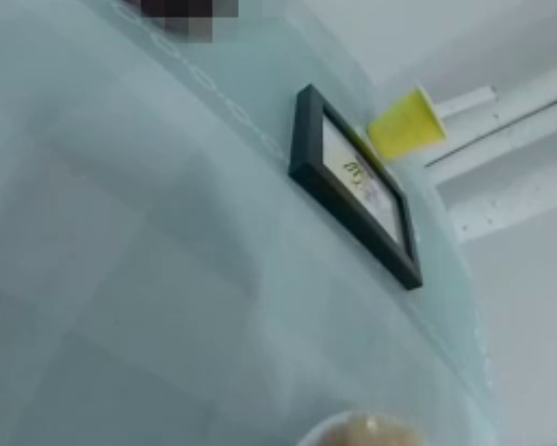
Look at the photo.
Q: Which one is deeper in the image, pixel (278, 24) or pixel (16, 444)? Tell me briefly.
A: Pixel (278, 24) lies farther out.
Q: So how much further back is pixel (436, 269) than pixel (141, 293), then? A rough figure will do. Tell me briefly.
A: It's 284 mm farther away.
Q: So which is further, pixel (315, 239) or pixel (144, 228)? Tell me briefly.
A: My answer is pixel (315, 239).
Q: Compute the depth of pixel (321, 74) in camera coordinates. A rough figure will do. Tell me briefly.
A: The depth is 365 mm.
